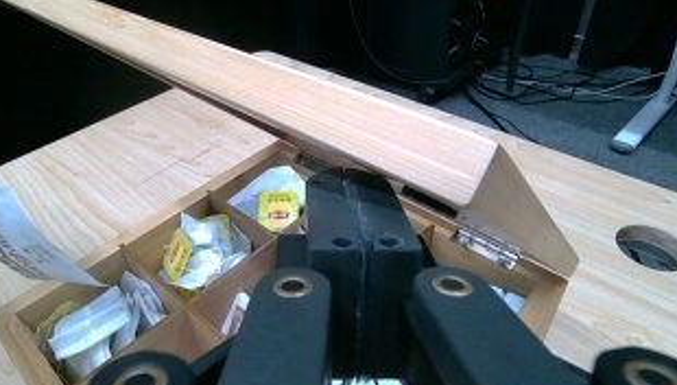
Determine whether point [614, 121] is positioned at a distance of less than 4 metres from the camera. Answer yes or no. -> Yes.
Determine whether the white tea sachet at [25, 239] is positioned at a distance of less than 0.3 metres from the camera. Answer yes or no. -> Yes.
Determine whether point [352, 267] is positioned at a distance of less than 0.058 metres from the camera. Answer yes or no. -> No.
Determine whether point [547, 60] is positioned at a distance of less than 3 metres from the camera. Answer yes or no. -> Yes.
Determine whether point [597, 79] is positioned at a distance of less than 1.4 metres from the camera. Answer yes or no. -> No.
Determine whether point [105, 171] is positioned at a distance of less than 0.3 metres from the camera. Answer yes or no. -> No.
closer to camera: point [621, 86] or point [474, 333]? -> Point [474, 333].
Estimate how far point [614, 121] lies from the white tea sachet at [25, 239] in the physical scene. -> About 1.926 metres.
